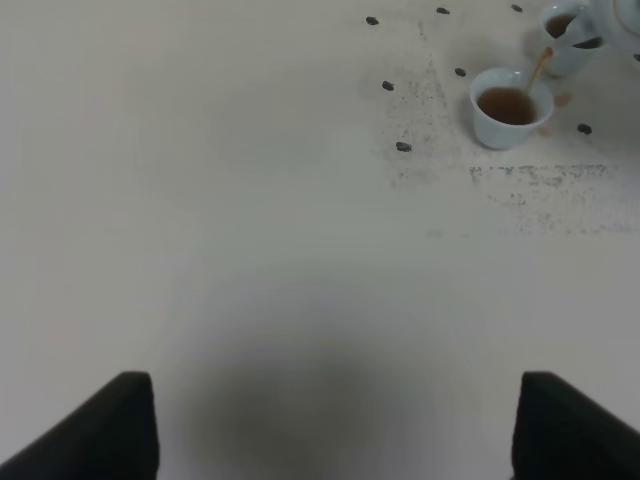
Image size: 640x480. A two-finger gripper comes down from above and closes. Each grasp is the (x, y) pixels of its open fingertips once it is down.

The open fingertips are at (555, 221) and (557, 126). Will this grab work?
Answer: No

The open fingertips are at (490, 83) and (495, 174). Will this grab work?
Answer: Yes

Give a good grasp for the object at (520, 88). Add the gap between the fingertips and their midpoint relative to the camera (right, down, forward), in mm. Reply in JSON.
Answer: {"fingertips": [[446, 108], [552, 147]], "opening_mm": 78, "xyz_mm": [122, -82, 429]}

